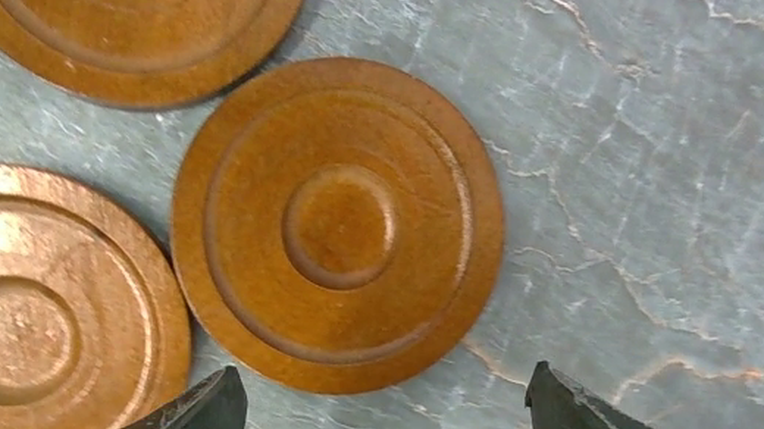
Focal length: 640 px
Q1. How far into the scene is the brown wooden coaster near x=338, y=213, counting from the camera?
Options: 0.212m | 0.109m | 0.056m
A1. 0.212m

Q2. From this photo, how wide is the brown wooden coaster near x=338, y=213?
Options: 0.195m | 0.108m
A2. 0.108m

